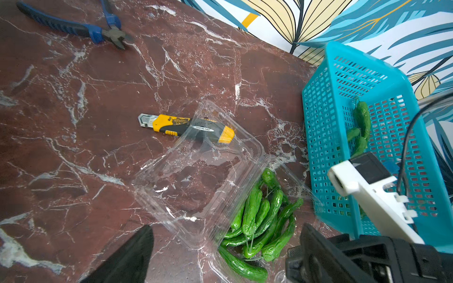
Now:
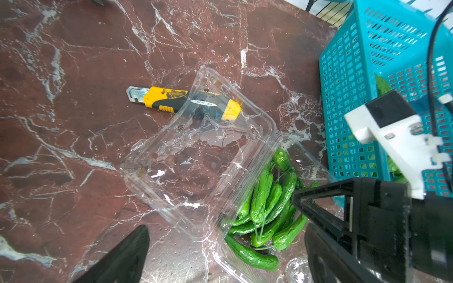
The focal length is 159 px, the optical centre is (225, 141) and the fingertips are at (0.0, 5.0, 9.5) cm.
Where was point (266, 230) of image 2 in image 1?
[256, 243]
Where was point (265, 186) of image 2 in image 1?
[255, 202]
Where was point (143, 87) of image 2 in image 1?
[152, 115]
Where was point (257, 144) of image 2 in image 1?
[248, 164]
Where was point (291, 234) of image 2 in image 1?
[278, 246]
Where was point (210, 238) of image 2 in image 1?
[205, 248]
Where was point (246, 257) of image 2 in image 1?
[237, 267]
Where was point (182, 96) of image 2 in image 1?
[185, 122]
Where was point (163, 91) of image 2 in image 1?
[169, 118]
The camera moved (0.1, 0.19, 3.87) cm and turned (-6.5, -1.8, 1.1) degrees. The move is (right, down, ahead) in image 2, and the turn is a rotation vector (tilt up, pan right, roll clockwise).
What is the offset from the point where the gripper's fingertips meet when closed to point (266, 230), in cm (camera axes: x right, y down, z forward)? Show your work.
In image 1: (256, 243)
Lens distortion: small, but non-square pixels can throw off triangulation
Depth by eye ≈ 22.2 cm
Right of the camera ≈ 5.7 cm
Down from the camera ≈ 11.8 cm
From the fingertips = (right, down, depth) - fingertips = (5.7, 11.8, 22.2) - (0.0, 5.0, 9.5) = (5.7, 6.8, 12.7) cm
If I closed now, would that point be between the fingertips? no
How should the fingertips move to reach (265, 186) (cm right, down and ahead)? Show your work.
In image 1: (255, 202)
Lens distortion: small
Without the rotation = (255, 202) rotated by (6.5, 1.8, -1.1) degrees = (260, 182)
Parallax in x = 260 - 265 = -5 px, too small to triangulate
Depth by eye ≈ 22.2 cm
Right of the camera ≈ 5.5 cm
Down from the camera ≈ 6.0 cm
From the fingertips = (right, down, depth) - fingertips = (5.5, 6.0, 22.2) - (0.0, 5.0, 9.5) = (5.5, 1.0, 12.7) cm
If I closed now, would that point be between the fingertips? no
